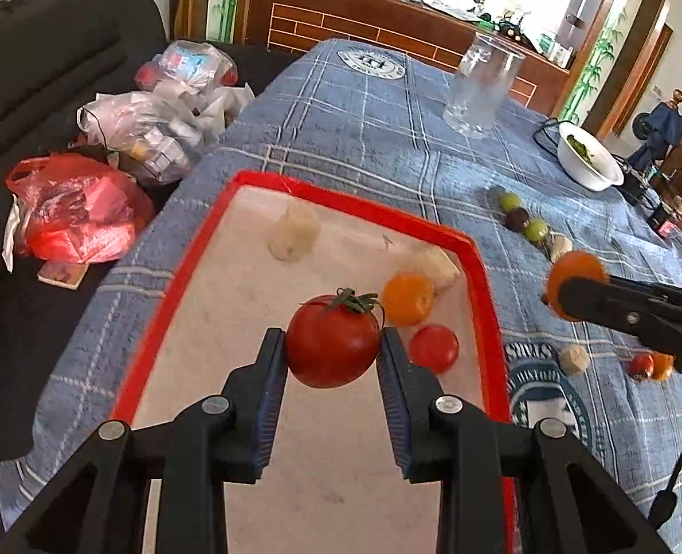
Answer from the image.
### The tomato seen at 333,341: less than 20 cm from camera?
Yes

